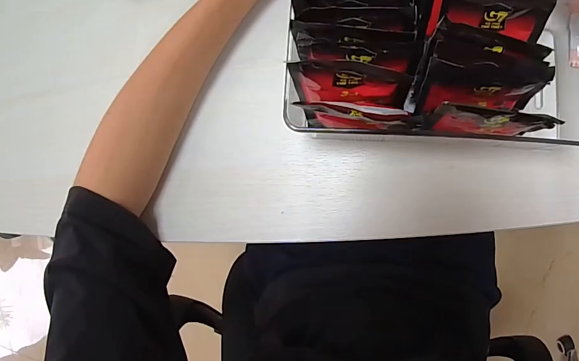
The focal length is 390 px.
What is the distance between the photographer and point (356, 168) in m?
0.29

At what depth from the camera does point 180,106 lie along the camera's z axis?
29.1 centimetres

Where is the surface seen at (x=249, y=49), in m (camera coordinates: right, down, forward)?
(-0.034, -0.101, 0.297)

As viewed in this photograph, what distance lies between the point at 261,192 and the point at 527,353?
461mm

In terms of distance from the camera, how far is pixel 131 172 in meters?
0.27

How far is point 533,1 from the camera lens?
0.18m

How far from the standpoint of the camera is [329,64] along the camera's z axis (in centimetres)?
20.6

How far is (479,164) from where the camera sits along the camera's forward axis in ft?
0.88

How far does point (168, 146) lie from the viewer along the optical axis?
300 mm

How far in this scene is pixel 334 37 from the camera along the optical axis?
0.678ft

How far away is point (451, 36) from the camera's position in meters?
0.18

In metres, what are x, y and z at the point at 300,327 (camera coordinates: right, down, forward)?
(0.007, 0.189, 0.484)

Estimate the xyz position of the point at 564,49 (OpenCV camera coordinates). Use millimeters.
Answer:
(222, -111, 253)
